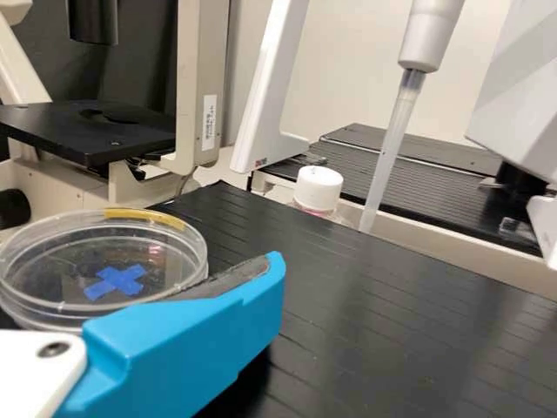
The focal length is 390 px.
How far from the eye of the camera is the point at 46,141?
0.369m

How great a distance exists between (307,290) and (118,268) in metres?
0.106

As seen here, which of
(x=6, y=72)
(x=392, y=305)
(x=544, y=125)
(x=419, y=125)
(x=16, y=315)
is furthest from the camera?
(x=419, y=125)

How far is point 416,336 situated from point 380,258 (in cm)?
8.4

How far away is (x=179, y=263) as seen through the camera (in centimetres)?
20.9

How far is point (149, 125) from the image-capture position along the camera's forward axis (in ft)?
1.586

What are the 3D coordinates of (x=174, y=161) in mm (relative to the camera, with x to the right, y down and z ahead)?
(-102, -46, 386)

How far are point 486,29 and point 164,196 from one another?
944 mm

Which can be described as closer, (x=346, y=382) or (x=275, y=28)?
(x=346, y=382)

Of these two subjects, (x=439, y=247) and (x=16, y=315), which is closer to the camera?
(x=16, y=315)

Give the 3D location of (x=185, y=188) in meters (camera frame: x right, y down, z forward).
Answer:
(-0.106, -0.023, 0.451)

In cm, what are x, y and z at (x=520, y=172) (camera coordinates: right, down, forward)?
(28.6, -4.2, 46.6)

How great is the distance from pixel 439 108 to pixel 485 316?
0.965 m

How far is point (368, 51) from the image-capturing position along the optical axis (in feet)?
3.662

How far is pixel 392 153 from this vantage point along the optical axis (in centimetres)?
32.2

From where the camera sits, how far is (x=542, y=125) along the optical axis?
359mm

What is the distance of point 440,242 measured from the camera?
0.369m

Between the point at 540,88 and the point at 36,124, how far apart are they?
50.5 cm

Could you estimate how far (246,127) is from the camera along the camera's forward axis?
38.5cm

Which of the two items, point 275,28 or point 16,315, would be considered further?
point 275,28

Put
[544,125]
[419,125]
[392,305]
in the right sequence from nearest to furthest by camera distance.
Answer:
[392,305], [544,125], [419,125]

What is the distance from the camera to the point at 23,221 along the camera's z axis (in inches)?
18.97

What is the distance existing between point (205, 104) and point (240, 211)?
11.1 cm
